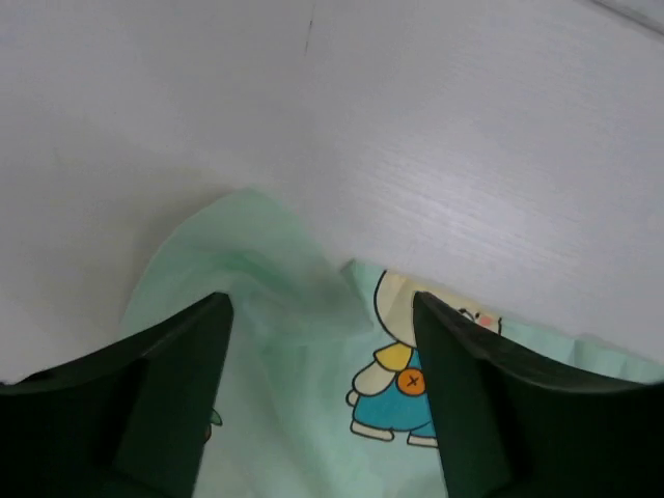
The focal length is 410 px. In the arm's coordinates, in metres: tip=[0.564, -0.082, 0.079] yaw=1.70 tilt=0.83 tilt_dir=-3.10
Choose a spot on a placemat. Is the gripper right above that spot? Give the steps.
Placemat: at (271, 260)
Spot straight below the gripper: (313, 282)
Error right in the image ≈ -0.020 m
Error up in the image ≈ 0.011 m
Image right, in the arm's axes = (cos(yaw), sin(yaw)) = (cos(1.70), sin(1.70)) = (-0.129, 0.992)
Image up, in the arm's axes = (-sin(yaw), cos(yaw)) = (-0.992, -0.129)
Move = error right × image right + error up × image up = -0.020 × (-0.129, 0.992) + 0.011 × (-0.992, -0.129) = (-0.008, -0.021) m
New position = tip + move = (0.564, -0.082) + (-0.008, -0.021) = (0.556, -0.103) m
Length of the move = √((-0.008)² + (-0.021)²) = 0.022 m
Lined up (within 0.02 m)? 0.022 ≥ 0.02, so no
